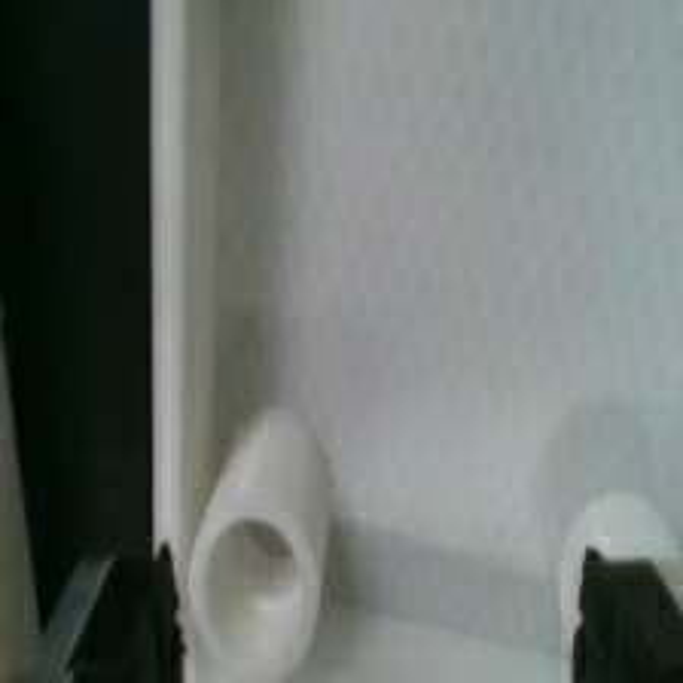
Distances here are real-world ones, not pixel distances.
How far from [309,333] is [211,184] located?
0.04m

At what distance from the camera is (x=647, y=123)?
117mm

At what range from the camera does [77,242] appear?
13.5 centimetres

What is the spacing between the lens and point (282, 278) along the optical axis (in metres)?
0.13

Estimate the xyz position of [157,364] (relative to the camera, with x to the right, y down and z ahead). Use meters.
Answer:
(-0.054, 0.004, 0.137)

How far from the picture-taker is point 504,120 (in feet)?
0.39

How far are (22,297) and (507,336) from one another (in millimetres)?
138

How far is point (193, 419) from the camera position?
139 millimetres

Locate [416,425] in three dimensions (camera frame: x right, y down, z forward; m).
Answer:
(0.020, 0.015, 0.140)

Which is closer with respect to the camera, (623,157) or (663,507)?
(623,157)

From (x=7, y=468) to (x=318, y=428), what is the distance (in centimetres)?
9.3

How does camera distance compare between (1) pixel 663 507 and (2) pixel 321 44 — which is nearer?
(2) pixel 321 44

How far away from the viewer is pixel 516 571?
0.15 metres

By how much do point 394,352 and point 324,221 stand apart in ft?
0.09

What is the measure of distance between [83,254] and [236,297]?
0.142ft

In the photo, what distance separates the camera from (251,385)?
5.54 inches

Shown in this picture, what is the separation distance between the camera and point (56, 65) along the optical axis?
0.410 ft

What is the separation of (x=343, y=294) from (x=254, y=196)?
2.8 centimetres

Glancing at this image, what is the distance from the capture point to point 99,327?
140 millimetres

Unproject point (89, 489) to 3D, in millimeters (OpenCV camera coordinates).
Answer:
(-81, 27, 152)
